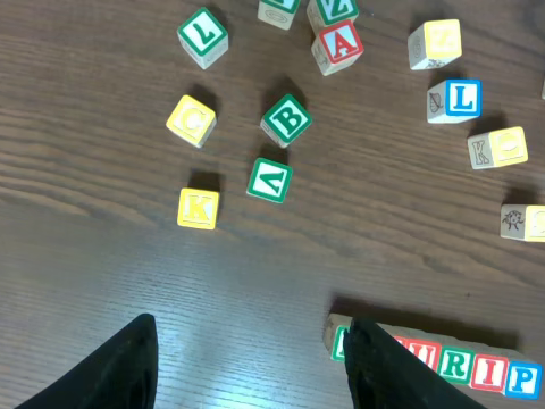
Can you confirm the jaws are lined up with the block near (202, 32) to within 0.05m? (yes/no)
No

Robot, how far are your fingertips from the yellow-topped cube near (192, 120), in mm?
226

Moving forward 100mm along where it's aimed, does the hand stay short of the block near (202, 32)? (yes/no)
Yes

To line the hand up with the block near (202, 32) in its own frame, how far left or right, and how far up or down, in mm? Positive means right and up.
(-36, 66)

